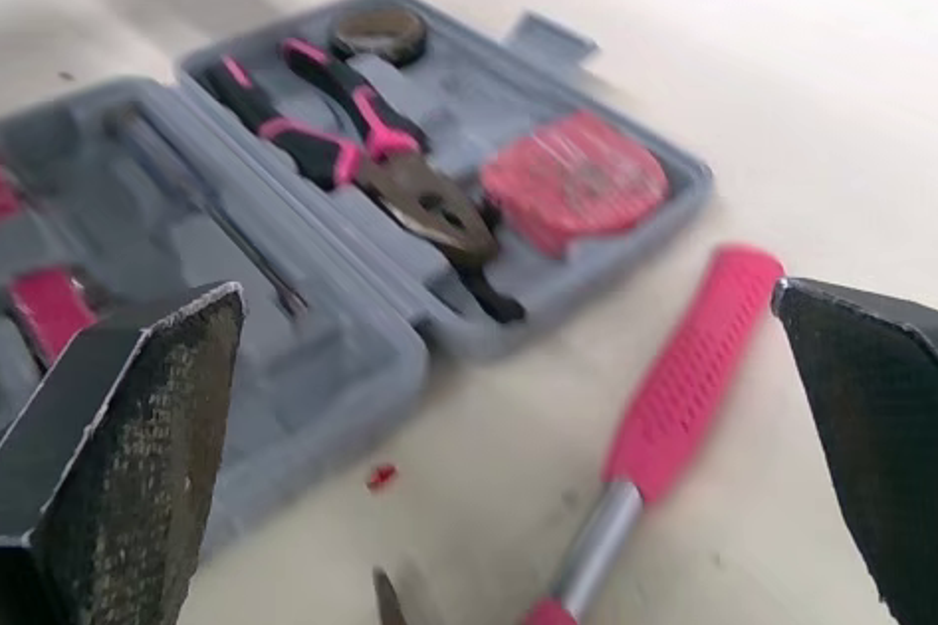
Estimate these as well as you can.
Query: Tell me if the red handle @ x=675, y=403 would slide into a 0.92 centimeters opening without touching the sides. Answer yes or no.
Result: no
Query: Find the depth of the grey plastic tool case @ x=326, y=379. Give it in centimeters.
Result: 21.6 centimeters
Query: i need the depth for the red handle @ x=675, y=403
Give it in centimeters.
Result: 20.7 centimeters
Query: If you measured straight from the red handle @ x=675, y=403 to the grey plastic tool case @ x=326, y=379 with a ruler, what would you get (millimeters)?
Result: 96 millimeters
